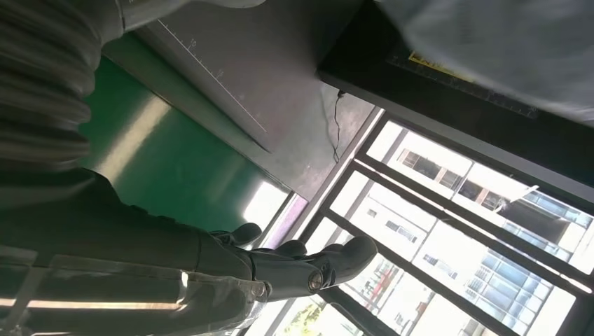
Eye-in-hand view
What is the distance between the camera and the spot at pixel (x=532, y=117)? (in inches) Tell me briefly. Approximately 13.3 in.
Is it the spot at pixel (x=563, y=145) or the spot at pixel (x=351, y=22) that's closer to the camera? Tell me briefly. Going with the spot at pixel (x=563, y=145).
Depth reading at the spot at pixel (x=436, y=123)? (in inches) Tell me briefly. Approximately 15.1 in.
I'd like to know the distance between the plate at pixel (x=231, y=76) and the spot at pixel (x=190, y=32). (in inches) Tell me briefly. Straight line: 2.8 in.
How distant is the spot at pixel (x=563, y=145) from the spot at pixel (x=532, y=117)? (in inches) Tell me briefly. 1.6 in
What distance separates the plate at pixel (x=231, y=76) from the camera? (in inches) Tell me briefly. I'd say 13.0 in.
